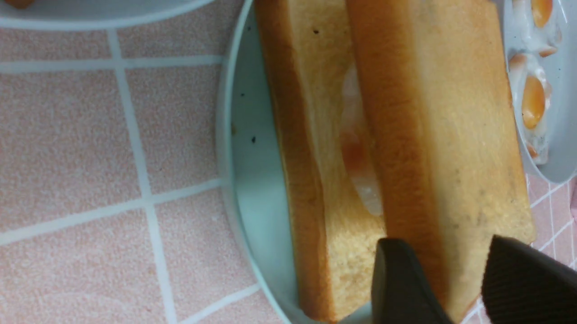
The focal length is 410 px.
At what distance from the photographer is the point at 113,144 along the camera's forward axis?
0.114 m

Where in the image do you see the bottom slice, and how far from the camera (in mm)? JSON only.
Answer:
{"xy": [307, 135], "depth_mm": 137}

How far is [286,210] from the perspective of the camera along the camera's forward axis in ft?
0.499

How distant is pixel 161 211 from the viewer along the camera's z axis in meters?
0.122

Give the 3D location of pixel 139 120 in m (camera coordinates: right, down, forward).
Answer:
(-0.044, -0.013, 0.118)

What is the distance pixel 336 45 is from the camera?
14.2 cm

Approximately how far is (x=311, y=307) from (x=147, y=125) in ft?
0.277

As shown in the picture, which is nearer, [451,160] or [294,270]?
[451,160]

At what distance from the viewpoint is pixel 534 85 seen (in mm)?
295

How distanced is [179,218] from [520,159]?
15.5 cm

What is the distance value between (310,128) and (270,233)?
4.1cm

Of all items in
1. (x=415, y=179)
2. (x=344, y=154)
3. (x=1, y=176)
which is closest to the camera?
(x=1, y=176)

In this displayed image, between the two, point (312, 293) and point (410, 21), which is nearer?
point (410, 21)

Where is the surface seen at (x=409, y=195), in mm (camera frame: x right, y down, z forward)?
(34, 8, 118)

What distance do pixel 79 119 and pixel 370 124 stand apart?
8.2 cm

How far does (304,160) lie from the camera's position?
13.9 centimetres

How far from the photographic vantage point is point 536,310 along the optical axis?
96 millimetres

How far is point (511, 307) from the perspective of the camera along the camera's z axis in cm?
10.5

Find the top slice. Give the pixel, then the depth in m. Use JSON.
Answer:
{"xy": [450, 113], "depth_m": 0.133}
